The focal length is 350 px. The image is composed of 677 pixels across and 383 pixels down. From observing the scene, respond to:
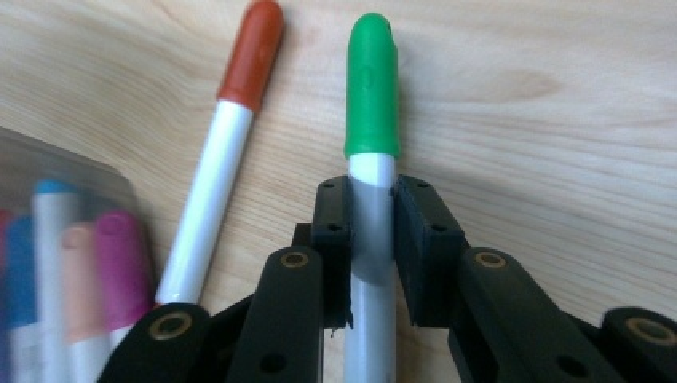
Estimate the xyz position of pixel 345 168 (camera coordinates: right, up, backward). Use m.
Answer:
(0.003, 0.009, -0.133)

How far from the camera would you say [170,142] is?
160 mm

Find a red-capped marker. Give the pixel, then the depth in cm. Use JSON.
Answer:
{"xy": [232, 128], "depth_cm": 13.4}

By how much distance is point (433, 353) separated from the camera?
113 millimetres

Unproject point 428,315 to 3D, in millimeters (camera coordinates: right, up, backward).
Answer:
(20, -28, -78)

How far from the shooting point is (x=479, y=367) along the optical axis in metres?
0.06

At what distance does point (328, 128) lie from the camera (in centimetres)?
13.7

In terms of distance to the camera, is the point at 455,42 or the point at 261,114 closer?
the point at 455,42

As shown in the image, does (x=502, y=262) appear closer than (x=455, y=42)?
Yes

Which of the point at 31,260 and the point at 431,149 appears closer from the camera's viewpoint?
the point at 431,149

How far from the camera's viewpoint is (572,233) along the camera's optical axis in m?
0.11

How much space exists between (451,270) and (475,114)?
0.07 meters

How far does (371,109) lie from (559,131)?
6.5cm

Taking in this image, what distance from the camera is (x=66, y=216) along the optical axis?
15.0 cm

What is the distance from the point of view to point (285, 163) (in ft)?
0.46

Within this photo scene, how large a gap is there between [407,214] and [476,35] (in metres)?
0.08

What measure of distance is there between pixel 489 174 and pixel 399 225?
0.04m

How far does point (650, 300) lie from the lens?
0.10 metres

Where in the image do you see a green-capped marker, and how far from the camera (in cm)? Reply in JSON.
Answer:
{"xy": [372, 96], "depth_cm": 9.7}
